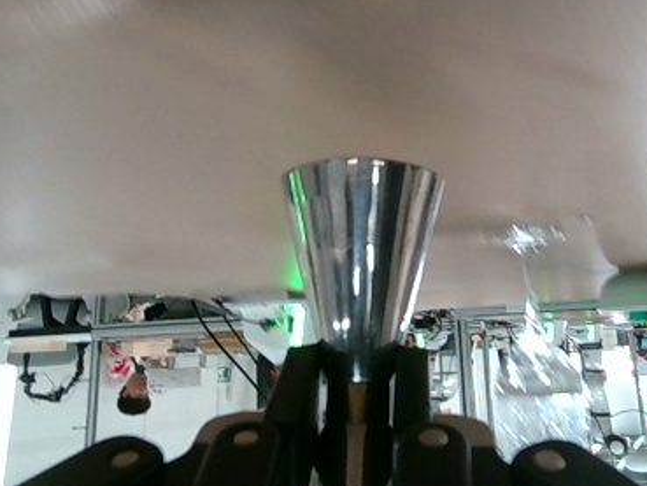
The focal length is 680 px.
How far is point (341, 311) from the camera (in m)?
0.15
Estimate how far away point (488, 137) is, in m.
0.32
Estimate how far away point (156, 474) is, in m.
0.11
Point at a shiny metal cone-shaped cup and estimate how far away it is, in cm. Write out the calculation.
Location: (363, 213)
Edges: (359, 159), (389, 342)
Span in pixels = √((389 − 359)² + (342 − 159)²) = 185 px
True span ≈ 4.1 cm
Distance from the camera = focal length × true span / span in pixels = 680 × 4.1 / 185 = 15.1 cm
